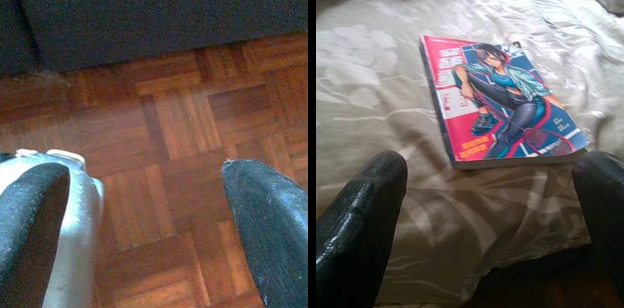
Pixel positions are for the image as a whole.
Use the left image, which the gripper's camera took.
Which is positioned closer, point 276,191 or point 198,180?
point 276,191

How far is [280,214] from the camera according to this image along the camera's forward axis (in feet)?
0.219

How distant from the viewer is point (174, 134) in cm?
63.6

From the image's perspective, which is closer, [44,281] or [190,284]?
[44,281]

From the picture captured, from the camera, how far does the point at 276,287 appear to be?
70 mm

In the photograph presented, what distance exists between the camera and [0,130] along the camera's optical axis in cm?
55.2

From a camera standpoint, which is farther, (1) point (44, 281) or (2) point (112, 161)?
(2) point (112, 161)

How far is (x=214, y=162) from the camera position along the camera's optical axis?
64.4 centimetres

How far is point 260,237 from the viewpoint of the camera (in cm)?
7.6

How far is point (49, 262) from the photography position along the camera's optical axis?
79 millimetres

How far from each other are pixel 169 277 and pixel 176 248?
5.9 cm

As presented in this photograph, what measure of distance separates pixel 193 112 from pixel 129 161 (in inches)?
7.14

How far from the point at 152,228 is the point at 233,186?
52.4 centimetres

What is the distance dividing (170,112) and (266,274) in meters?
0.581

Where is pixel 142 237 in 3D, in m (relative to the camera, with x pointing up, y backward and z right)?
(-0.169, -0.588, -0.025)

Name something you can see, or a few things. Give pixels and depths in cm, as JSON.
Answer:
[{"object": "dark parquet floor", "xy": [193, 152], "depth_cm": 63.8}]

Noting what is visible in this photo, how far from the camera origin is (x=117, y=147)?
606 millimetres

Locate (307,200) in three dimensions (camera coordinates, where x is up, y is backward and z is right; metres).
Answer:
(-0.011, -0.068, 0.035)
